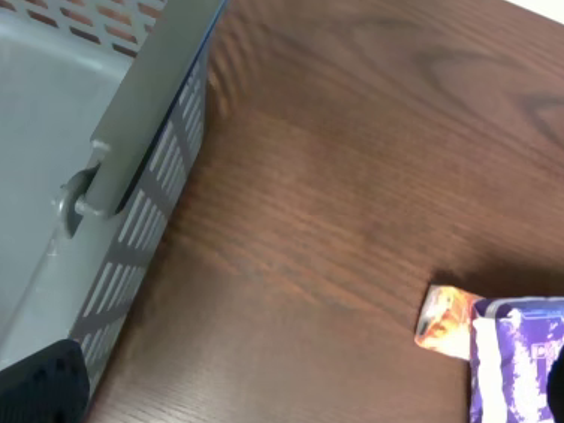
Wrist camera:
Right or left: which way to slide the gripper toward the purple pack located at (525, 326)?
Easy: right.
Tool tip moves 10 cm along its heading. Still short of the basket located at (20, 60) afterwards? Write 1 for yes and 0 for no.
1
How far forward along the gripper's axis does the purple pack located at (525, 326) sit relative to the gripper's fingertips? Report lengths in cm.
Close to 22.5 cm.
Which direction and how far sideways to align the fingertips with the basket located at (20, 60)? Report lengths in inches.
Just about 9.5 in to the left.
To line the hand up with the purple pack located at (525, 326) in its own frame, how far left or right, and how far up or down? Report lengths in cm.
Move the gripper 16.6 cm to the right and 18.4 cm down.
